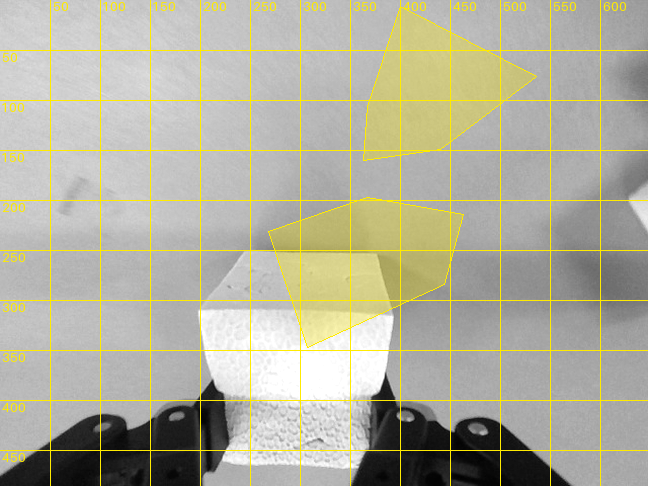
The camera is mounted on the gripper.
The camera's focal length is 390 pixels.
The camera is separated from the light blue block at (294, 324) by 117 millimetres.
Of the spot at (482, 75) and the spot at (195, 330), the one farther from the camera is the spot at (195, 330).
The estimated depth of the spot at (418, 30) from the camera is 159 millimetres.
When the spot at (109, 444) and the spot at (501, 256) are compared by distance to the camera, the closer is the spot at (109, 444).
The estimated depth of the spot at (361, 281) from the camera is 143 millimetres.
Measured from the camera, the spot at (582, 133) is 168 millimetres away.
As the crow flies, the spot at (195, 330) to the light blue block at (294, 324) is 91 millimetres.
